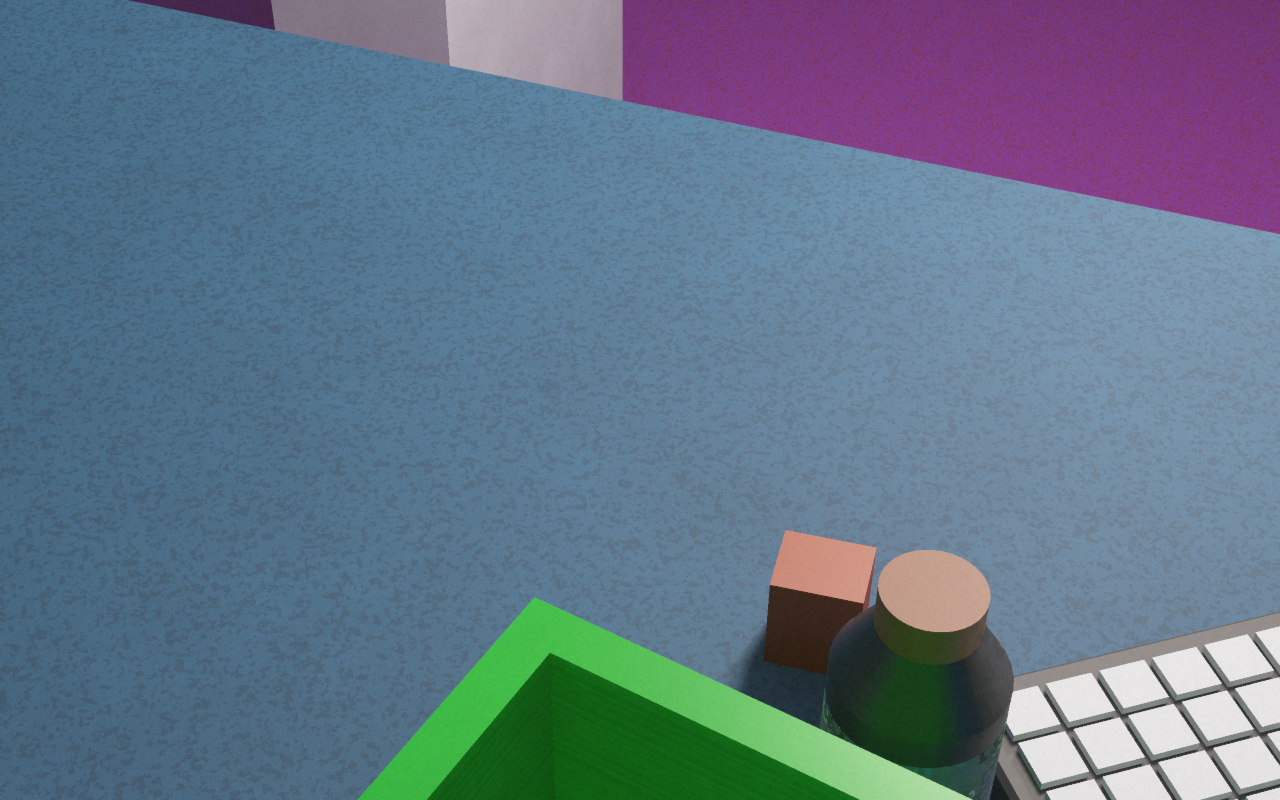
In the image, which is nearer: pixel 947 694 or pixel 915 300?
pixel 947 694

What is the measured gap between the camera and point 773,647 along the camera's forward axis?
0.60m

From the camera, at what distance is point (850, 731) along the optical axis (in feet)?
1.64

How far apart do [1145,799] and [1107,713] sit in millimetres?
34

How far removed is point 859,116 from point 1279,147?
481 millimetres

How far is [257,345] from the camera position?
0.73 metres

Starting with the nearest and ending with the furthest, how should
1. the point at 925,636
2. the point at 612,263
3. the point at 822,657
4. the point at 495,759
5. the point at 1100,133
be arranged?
1. the point at 495,759
2. the point at 925,636
3. the point at 822,657
4. the point at 612,263
5. the point at 1100,133

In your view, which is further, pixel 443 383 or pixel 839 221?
pixel 839 221

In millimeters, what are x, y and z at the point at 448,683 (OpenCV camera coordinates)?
(-63, 94, 597)

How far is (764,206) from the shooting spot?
80.3 centimetres

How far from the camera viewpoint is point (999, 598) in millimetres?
627

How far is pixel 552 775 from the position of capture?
411 mm

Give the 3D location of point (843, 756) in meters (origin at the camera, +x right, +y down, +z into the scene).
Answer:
(0.041, 0.072, 0.365)

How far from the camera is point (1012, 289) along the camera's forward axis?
2.492 ft

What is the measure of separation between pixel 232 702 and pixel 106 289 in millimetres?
237

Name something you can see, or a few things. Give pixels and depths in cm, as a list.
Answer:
- bottle (924, 674): 48.4 cm

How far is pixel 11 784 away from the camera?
1.852 ft

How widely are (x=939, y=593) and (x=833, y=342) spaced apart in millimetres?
259
